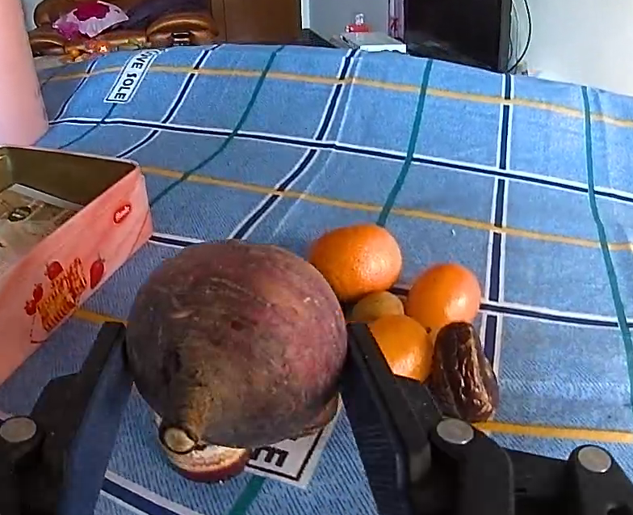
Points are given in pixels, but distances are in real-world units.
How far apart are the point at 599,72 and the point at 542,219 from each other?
4.132 ft

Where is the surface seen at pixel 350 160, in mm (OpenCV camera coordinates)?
(28, -76, 391)

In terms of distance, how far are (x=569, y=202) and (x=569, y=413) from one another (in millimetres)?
201

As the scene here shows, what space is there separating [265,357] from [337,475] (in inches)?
4.17

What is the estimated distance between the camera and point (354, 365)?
10.5 cm

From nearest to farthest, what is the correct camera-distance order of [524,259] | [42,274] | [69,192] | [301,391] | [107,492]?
[301,391], [107,492], [42,274], [524,259], [69,192]

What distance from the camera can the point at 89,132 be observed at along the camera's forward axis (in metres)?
0.450

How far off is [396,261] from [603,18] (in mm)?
1398

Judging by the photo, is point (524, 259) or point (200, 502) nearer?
point (200, 502)

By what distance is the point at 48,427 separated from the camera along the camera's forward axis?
73 mm

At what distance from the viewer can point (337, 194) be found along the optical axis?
1.157 feet

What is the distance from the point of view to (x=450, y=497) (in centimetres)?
6.9

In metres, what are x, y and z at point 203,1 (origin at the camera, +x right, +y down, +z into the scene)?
(-0.801, -1.905, 3.281)

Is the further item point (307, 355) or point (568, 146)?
point (568, 146)

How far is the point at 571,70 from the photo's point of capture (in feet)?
4.454

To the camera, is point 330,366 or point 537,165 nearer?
point 330,366

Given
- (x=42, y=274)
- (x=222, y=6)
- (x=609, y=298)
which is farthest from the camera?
(x=222, y=6)

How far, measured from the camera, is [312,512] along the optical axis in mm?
164

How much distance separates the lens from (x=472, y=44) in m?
1.599

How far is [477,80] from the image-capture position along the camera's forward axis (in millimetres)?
418

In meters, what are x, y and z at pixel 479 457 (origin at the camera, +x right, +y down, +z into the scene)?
(0.028, 0.033, 0.075)

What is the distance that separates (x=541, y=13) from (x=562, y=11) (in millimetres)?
112

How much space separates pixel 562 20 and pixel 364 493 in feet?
5.317
